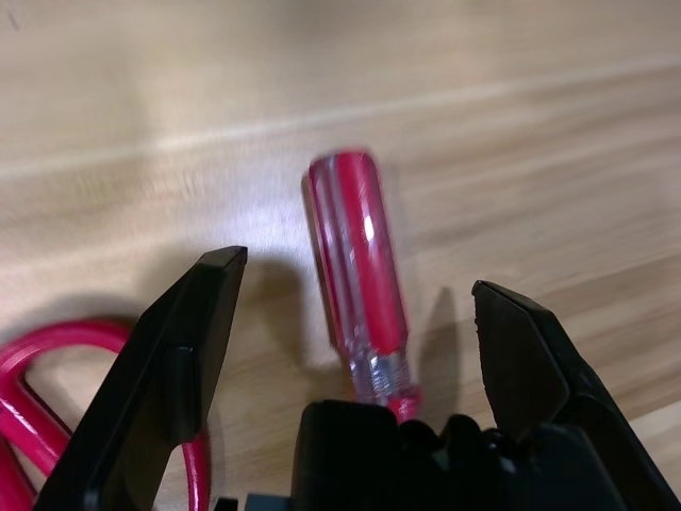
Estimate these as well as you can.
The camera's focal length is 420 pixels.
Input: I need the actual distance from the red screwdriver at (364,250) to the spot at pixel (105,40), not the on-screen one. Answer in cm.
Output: 10.0 cm
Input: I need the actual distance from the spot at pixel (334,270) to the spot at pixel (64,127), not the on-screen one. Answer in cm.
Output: 8.9 cm
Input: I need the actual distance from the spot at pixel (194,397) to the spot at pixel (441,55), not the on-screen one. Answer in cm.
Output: 13.4 cm
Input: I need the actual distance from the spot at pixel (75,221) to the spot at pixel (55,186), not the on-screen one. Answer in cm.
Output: 1.2 cm
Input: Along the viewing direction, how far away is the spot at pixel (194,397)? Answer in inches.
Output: 3.2 in
